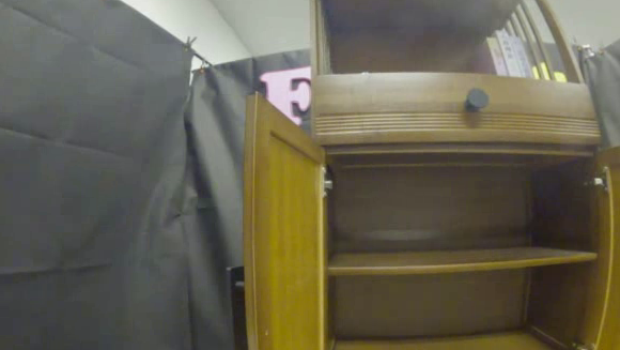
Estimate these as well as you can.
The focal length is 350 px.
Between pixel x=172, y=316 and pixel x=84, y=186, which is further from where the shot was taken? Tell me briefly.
Pixel x=172, y=316 is farther.
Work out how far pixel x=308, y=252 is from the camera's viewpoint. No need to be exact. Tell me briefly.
That's 0.53 metres.
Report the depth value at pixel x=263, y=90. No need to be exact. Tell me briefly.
Looks like 1.59 metres.
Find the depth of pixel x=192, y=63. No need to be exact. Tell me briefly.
Roughly 1.66 metres.
